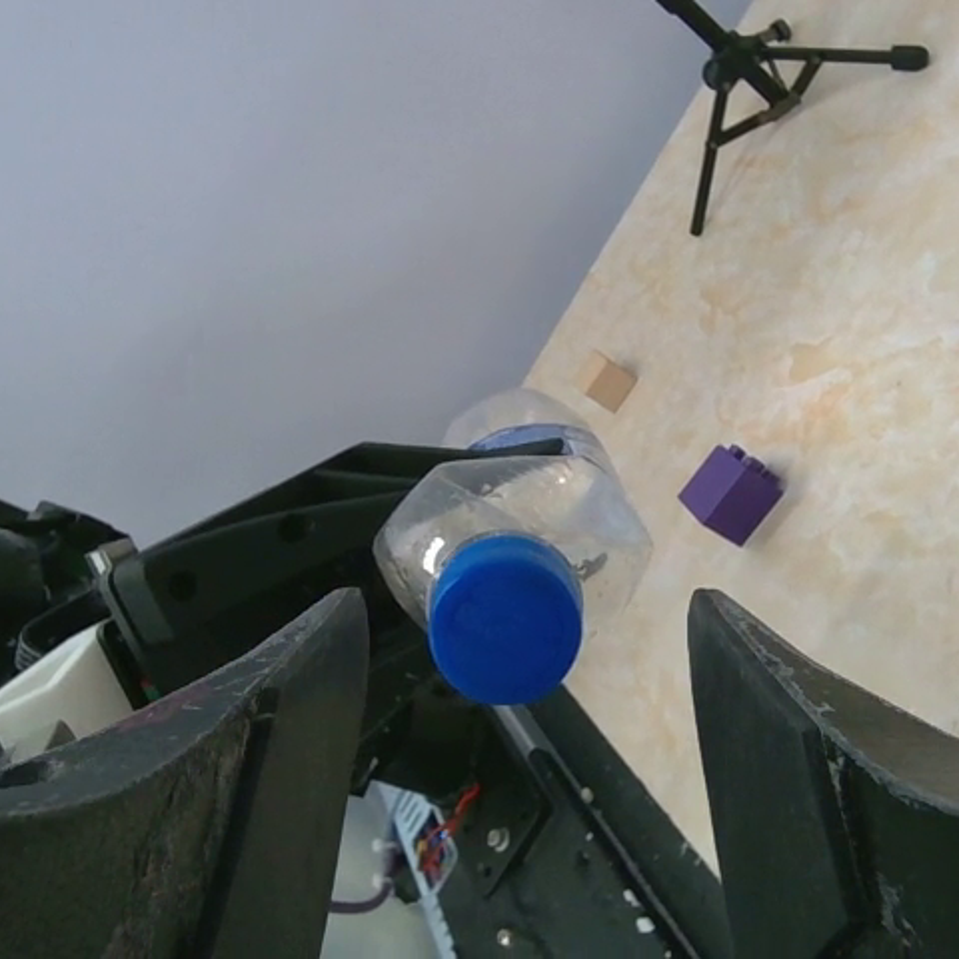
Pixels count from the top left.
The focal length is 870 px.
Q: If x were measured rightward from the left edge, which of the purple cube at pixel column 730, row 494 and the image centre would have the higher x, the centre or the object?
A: the object
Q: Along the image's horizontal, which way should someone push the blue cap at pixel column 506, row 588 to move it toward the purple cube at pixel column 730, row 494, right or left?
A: right
